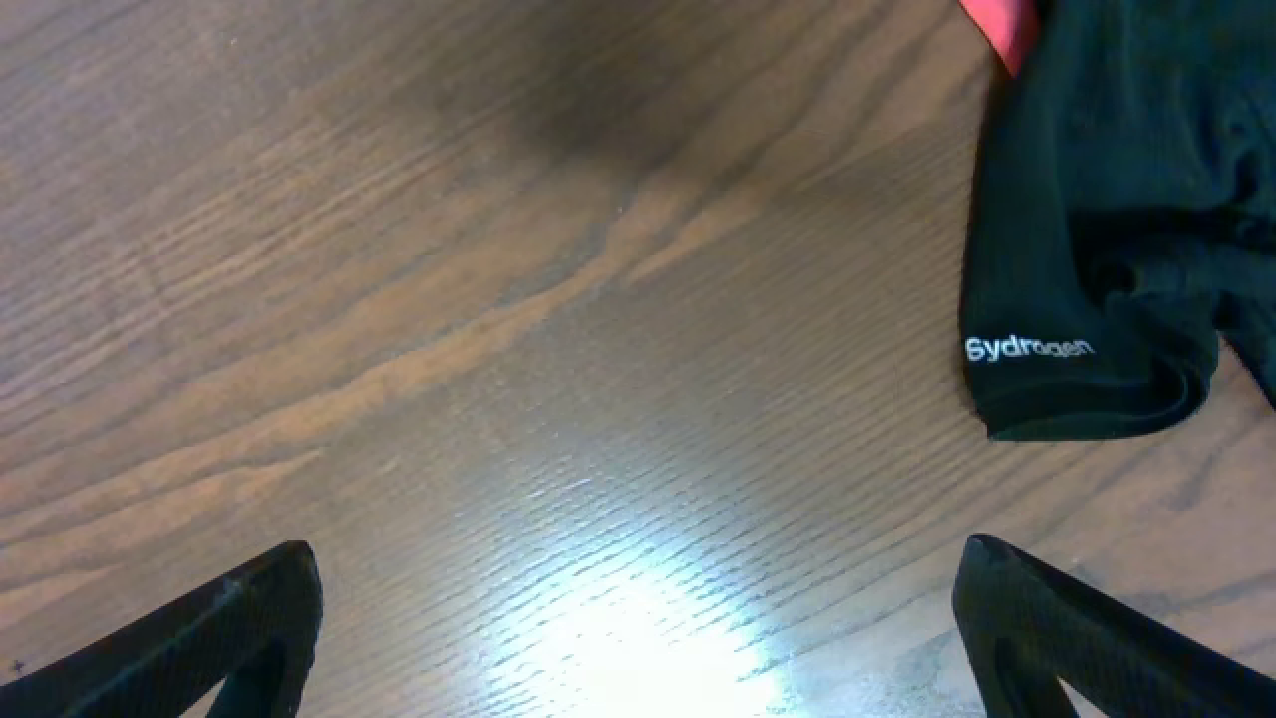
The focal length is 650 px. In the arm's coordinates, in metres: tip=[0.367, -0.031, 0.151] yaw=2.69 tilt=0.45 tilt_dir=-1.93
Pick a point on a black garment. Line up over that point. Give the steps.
Black garment: pixel (1123, 248)
Going straight down, the gripper lands at: (652, 451)
Error right in the picture ~ 0.166 m
Error up in the picture ~ 0.076 m
Picture right, in the arm's axes = (cos(yaw), sin(yaw)) = (cos(2.69), sin(2.69)) = (-0.900, 0.436)
Picture up, in the arm's axes = (-sin(yaw), cos(yaw)) = (-0.436, -0.900)
Move = error right * picture right + error up * picture up = 0.166 * (-0.900, 0.436) + 0.076 * (-0.436, -0.900) = (-0.183, 0.004) m
Goal = tip + move = (0.367, -0.031) + (-0.183, 0.004) = (0.184, -0.027) m
Length of the move = sqrt((-0.183)**2 + 0.004**2) = 0.183 m
Lined up already (within 0.02 m)? 0.183 >= 0.02, so no
